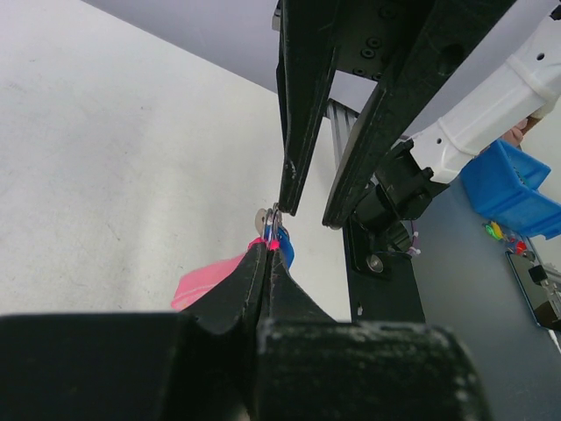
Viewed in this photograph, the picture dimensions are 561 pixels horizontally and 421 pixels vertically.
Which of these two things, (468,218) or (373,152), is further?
(468,218)

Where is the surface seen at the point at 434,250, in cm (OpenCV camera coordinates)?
(27.5, 6.3, 60.6)

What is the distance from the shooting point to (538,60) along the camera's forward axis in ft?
1.032

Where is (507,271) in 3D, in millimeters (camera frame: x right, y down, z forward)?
(461, 115, 688)

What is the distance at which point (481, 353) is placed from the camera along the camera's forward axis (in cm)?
51.3

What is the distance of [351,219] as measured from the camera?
1.740 feet

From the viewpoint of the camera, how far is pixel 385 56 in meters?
0.136

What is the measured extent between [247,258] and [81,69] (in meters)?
0.460

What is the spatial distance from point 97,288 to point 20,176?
140mm

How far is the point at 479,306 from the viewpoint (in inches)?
22.75

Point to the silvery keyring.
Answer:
(268, 219)

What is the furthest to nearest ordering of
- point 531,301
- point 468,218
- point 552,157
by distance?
point 552,157, point 468,218, point 531,301

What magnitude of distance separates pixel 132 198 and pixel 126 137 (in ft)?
0.306

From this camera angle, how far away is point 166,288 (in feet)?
1.126

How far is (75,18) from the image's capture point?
1.643ft

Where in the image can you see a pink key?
(206,282)

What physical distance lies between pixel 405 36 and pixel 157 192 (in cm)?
33.6

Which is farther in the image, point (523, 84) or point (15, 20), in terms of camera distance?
point (15, 20)

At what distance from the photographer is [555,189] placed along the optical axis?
1.071 m

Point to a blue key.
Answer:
(287, 254)
